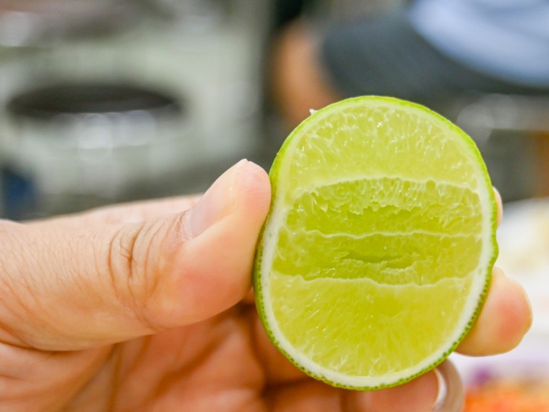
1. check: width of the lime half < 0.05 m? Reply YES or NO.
YES
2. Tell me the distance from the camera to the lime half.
0.242 m
